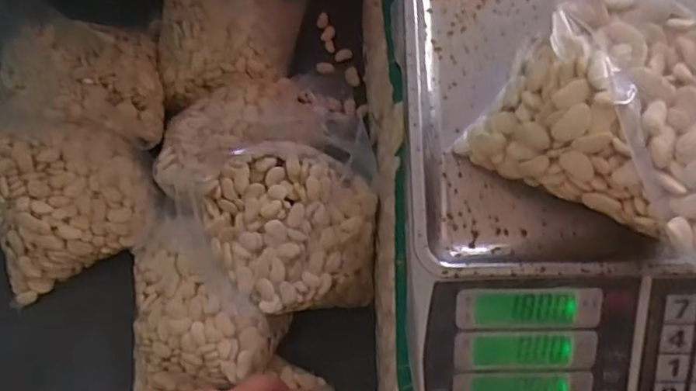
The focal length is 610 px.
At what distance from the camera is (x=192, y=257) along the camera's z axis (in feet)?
1.871

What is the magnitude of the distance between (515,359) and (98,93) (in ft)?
1.583

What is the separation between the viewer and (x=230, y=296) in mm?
553

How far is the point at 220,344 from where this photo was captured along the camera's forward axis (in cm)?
54.3

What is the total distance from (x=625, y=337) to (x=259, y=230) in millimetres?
315

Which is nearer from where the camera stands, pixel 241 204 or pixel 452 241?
pixel 452 241

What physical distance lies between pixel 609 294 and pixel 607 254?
39 mm

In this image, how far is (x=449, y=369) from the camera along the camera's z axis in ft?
1.414

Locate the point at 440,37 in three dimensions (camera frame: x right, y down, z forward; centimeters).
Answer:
(6.6, -11.4, 43.5)

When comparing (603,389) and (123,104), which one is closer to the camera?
(603,389)

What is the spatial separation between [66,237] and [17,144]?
0.104 metres

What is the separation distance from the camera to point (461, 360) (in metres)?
0.431

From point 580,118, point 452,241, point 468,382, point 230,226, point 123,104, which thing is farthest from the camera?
point 123,104

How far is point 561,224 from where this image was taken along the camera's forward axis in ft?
1.308

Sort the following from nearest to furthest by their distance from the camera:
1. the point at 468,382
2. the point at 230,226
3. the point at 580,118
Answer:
the point at 580,118 → the point at 468,382 → the point at 230,226

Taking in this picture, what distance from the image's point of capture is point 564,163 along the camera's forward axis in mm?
367

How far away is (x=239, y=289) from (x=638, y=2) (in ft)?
1.286

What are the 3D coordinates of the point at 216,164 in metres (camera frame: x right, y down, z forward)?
(-0.131, -0.031, 0.604)

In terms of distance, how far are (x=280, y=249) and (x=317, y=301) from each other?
6.1cm

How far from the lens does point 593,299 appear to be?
0.418 metres

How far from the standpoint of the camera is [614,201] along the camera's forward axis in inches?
14.47

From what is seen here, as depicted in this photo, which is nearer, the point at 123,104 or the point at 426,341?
the point at 426,341

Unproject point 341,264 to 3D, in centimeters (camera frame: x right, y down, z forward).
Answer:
(-0.6, 6.5, 56.9)
